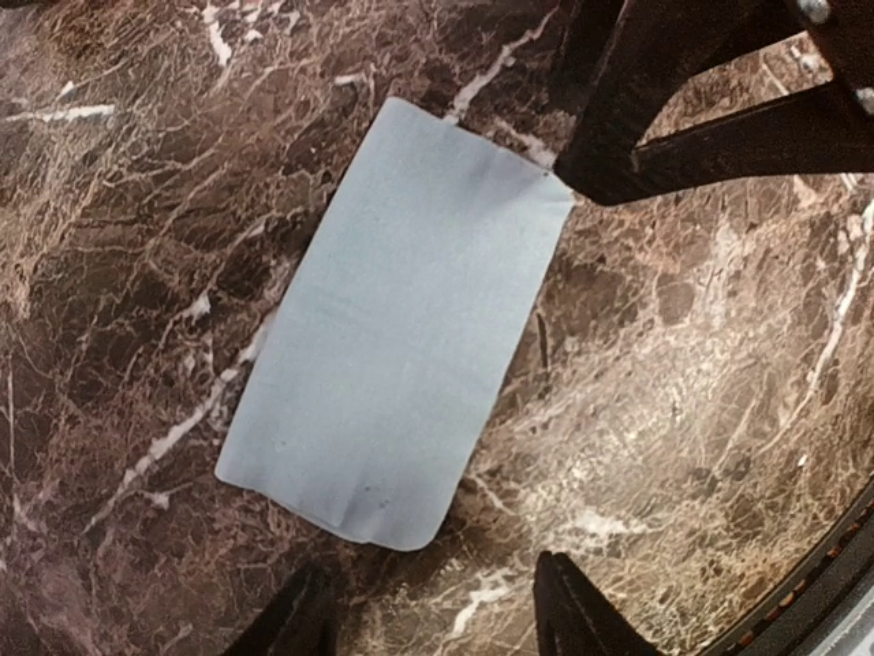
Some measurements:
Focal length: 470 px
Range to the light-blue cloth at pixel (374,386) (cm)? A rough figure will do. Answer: approximately 14 centimetres
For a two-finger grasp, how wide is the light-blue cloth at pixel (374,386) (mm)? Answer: approximately 72 millimetres
